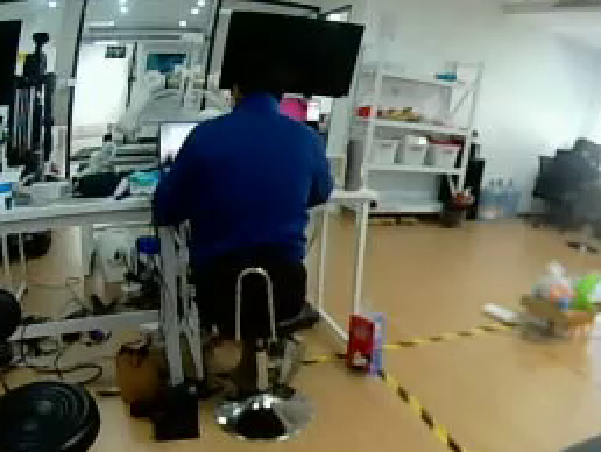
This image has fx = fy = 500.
Please estimate how far the point at [497, 336] lies from the point at [147, 66]. Use cm. Digits only.
=> 474
Please estimate how far the point at [129, 133] lies from the point at [348, 250]. Use cm. Digits only.
=> 196
Please estimate how far the point at [448, 318] lies from the point at [499, 122]. Use cm. Digits only.
=> 329
the point at [448, 318] further from lens than the point at [501, 180]
Answer yes or no.
=> No
